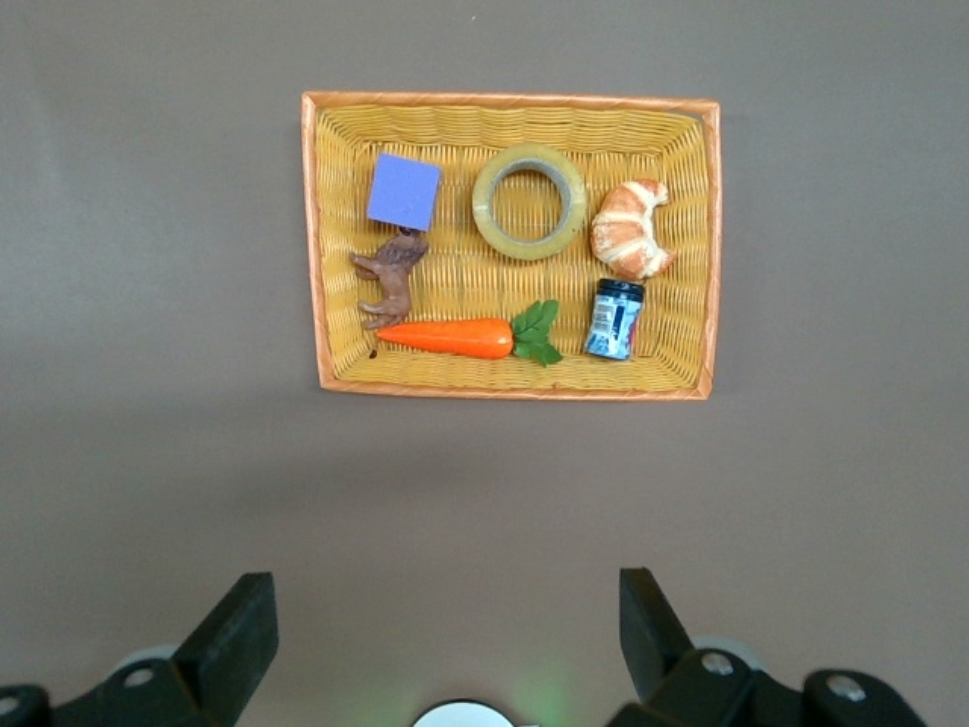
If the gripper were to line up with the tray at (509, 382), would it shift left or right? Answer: right
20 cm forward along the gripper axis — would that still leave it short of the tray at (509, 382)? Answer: Yes.
